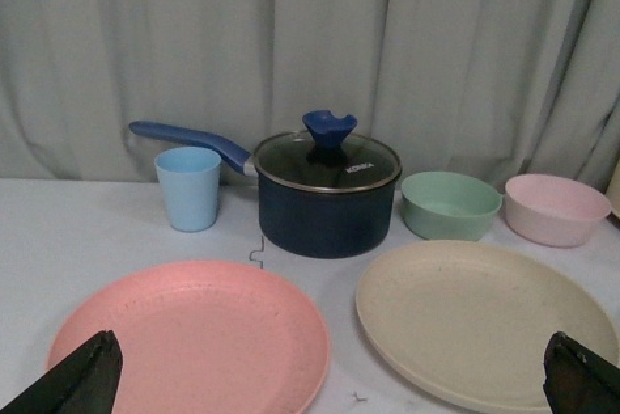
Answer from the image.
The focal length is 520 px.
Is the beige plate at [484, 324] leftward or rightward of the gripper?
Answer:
right
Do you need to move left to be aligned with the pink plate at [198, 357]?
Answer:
yes
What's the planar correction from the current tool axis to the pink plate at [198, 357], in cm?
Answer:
7.4 cm left and 25.1 cm down
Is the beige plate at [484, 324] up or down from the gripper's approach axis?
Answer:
down
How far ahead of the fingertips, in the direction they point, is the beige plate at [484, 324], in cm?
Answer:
29.7 cm
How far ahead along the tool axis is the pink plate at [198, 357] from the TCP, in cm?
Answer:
25.4 cm
